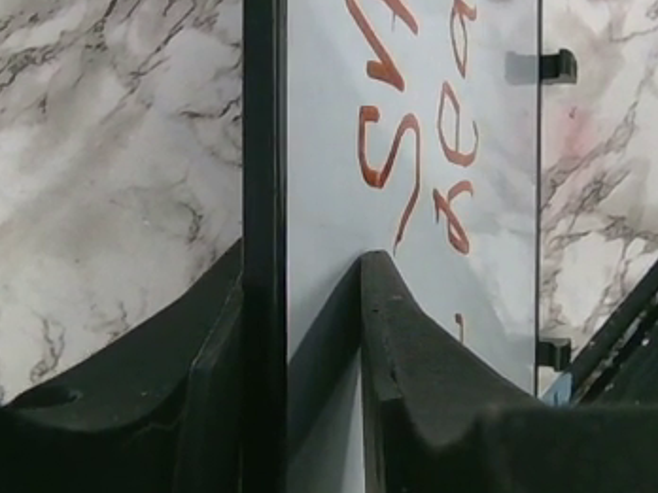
Input: i need the depth for the spot at pixel x=645, y=229
a) 22.8 cm
b) 11.9 cm
c) 43.7 cm
d) 6.2 cm
Output: c
Input: Is the spot at pixel x=70, y=193 nearer to the point the photo was taken from than the spot at pixel x=307, y=458?
a) Yes
b) No
Output: b
Input: The spot at pixel x=106, y=40 — depth?
a) 141.4 cm
b) 52.2 cm
c) 31.7 cm
d) 85.9 cm
Output: c
Input: How far from the camera would you say the spot at pixel x=290, y=431 is?
a) 17.9 cm
b) 7.3 cm
c) 11.4 cm
d) 4.7 cm
Output: c
